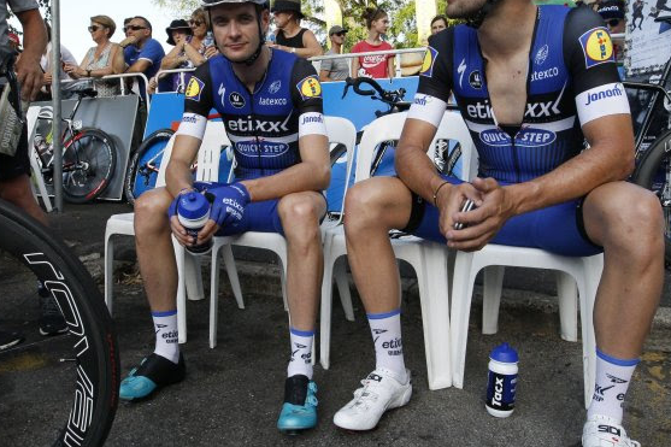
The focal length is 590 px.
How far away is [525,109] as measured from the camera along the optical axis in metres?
2.26

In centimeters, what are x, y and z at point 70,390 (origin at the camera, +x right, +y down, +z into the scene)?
(-103, 65, 231)

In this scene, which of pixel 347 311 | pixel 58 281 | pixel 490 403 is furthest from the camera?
pixel 347 311

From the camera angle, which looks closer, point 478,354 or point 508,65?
point 508,65

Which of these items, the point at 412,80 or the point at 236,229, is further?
the point at 412,80

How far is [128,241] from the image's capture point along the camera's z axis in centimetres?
425

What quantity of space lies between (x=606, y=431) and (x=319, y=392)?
105 centimetres

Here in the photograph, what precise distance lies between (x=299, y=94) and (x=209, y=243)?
0.86 metres

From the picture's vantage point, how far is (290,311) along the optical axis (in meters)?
2.37

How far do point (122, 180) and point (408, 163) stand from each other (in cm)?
523

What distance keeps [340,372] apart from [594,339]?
1037mm

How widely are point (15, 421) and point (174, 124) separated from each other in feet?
15.1

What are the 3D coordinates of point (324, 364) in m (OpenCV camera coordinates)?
(-0.05, 0.62, 2.64)

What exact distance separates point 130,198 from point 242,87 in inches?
163

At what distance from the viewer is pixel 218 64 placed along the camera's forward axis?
2895 millimetres

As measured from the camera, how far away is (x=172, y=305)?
2.52 meters

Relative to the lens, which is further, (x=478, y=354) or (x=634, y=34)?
(x=634, y=34)

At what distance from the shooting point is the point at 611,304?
75.1 inches

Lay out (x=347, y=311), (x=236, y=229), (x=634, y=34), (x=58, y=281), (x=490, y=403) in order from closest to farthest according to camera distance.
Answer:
(x=58, y=281)
(x=490, y=403)
(x=236, y=229)
(x=347, y=311)
(x=634, y=34)

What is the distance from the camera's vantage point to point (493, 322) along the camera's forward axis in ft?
9.73

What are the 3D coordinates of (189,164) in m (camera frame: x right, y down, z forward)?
(-0.68, -0.28, 2.74)

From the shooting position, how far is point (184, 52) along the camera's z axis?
7261mm

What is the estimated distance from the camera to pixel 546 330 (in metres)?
2.97
